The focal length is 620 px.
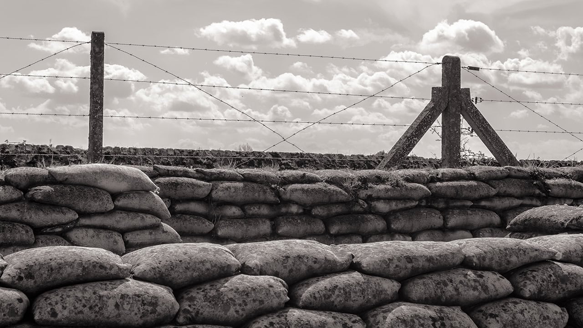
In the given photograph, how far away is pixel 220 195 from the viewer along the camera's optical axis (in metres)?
5.94

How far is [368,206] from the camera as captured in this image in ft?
21.7

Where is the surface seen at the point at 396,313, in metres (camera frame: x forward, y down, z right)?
(3.22, 0.77, 0.55)

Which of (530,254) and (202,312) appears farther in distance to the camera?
(530,254)

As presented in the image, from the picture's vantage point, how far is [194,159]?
7.01 metres

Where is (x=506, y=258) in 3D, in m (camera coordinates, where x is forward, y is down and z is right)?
(3.76, 0.58, 1.30)

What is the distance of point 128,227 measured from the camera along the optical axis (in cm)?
506

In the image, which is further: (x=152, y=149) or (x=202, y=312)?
(x=152, y=149)

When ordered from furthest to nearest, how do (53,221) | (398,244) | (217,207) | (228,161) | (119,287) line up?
(228,161) → (217,207) → (53,221) → (398,244) → (119,287)

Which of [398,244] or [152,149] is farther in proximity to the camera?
[152,149]

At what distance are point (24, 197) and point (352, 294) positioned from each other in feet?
9.77

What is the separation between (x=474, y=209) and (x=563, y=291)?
3.37 meters

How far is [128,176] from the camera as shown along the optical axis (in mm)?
5043

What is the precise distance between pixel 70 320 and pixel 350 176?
427 cm

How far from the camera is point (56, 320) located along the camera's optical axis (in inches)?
105

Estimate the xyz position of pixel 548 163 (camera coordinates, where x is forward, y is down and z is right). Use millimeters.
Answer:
(9023, -10, 3738)

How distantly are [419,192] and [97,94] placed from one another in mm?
3623

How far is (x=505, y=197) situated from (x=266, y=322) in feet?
17.1

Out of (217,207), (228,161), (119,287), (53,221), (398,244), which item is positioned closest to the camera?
(119,287)

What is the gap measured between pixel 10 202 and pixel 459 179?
4.79 metres

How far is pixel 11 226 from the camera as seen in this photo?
4.72m

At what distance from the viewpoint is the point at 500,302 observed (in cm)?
362

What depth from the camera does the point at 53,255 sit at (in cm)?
281
